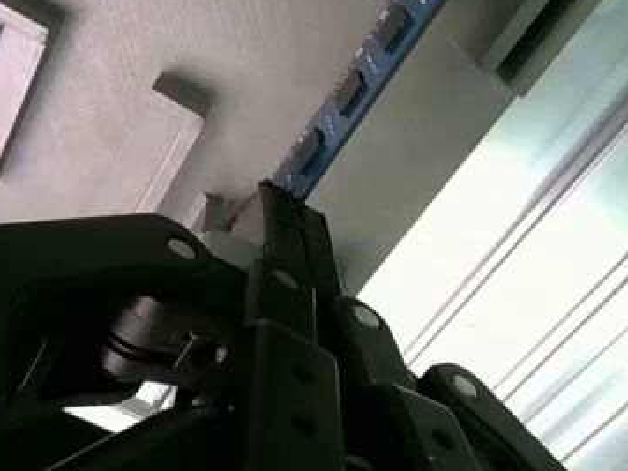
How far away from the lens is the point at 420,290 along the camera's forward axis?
0.241 metres

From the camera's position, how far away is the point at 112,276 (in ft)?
0.314

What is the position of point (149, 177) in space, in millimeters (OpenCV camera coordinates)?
(-49, -17, 203)

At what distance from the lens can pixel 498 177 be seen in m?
0.223

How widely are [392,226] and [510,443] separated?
0.119 metres

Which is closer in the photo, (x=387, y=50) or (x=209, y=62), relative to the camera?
(x=387, y=50)

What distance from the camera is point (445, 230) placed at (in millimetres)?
231

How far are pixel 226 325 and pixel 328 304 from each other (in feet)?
0.081

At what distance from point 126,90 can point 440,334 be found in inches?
5.28

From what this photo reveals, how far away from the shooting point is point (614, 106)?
0.703 ft

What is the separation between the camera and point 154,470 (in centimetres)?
7.3

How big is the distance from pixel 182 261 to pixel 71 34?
0.115 meters

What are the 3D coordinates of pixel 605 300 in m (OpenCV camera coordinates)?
(0.097, 0.022, 0.245)

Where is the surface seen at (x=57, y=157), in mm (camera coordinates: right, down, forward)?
(-79, -24, 209)

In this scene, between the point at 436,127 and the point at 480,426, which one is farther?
the point at 436,127

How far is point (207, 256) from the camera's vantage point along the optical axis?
0.114 m

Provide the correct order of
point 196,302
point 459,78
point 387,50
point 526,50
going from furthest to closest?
point 459,78, point 526,50, point 387,50, point 196,302

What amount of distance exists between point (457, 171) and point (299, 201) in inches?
3.14

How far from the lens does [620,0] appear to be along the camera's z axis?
0.201 metres

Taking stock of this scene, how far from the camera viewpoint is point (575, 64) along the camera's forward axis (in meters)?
0.208

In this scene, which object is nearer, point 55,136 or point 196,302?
point 196,302

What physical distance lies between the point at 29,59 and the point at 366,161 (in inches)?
3.95

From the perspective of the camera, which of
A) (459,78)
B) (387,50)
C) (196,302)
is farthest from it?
(459,78)
